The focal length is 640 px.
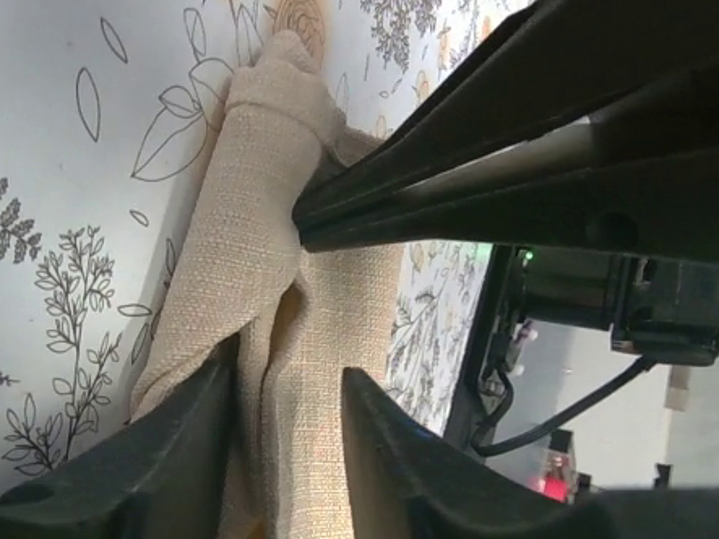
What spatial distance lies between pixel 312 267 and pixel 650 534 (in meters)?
0.128

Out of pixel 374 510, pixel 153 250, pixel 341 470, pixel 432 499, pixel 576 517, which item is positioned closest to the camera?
pixel 576 517

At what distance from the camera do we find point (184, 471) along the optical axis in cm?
9.3

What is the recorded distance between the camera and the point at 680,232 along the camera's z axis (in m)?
0.105

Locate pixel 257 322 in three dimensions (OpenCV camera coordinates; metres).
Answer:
(-0.022, 0.011, 0.137)

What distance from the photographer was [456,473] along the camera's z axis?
8.5cm

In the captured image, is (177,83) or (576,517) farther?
(177,83)

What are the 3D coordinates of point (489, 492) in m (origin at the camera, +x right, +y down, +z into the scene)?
(0.015, 0.027, 0.077)

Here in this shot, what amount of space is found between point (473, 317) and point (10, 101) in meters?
0.315

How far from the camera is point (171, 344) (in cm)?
12.8

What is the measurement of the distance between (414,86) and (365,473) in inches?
7.15

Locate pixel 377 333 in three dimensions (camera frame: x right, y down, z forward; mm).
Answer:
(5, 18, 176)

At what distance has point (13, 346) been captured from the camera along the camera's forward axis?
101 mm

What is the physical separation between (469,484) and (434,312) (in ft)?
0.767

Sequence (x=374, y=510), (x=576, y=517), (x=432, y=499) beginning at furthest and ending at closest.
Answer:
(x=374, y=510) > (x=432, y=499) > (x=576, y=517)

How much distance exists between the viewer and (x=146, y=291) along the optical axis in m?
0.130

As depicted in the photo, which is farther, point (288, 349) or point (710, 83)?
point (288, 349)

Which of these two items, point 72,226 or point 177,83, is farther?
point 177,83

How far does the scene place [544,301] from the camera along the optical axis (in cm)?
43.1

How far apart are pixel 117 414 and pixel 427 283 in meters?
0.191

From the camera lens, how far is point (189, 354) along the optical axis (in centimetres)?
12.8

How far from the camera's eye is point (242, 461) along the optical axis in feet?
0.468

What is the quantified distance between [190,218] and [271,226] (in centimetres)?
1.8
